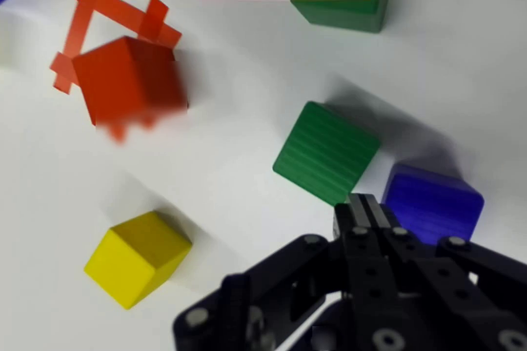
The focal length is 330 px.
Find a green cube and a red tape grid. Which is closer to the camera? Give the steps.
Green cube: at (327, 153), depth ≈ 19.6 cm
Red tape grid: at (122, 14), depth ≈ 27.1 cm
Comparison: 19.6 < 27.1
Closer: green cube
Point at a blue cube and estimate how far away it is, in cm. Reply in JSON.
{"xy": [433, 204], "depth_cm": 18.5}
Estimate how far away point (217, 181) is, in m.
0.274
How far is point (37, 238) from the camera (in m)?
0.338
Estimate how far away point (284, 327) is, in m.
0.106
